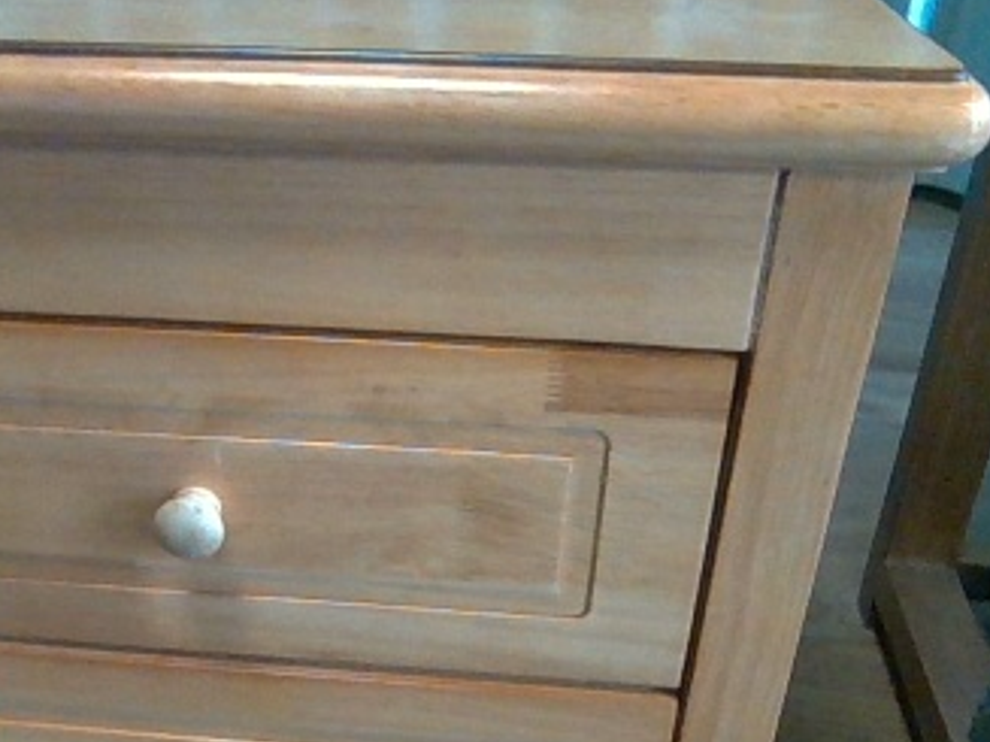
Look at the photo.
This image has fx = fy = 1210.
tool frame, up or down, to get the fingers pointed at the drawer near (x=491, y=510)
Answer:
Down
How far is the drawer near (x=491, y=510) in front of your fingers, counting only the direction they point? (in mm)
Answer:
282 mm
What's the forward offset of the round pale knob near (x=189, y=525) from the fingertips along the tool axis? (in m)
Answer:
0.276 m
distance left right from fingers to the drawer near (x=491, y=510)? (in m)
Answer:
Right: 0.039 m
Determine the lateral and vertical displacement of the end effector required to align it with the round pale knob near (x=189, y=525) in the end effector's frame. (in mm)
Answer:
Left: 68 mm, down: 174 mm
